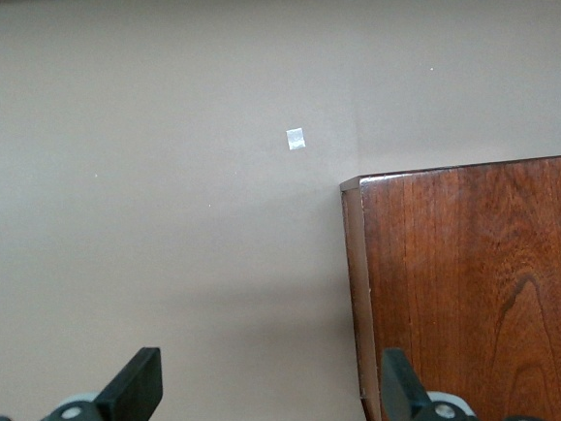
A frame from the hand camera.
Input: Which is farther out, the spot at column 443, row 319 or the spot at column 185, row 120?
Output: The spot at column 185, row 120.
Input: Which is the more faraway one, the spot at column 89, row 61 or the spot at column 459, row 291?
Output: The spot at column 89, row 61.
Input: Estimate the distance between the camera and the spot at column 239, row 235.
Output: 58.0 cm.
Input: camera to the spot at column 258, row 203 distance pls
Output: 57.7 cm.
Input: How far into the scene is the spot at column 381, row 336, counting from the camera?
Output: 37.2 cm.
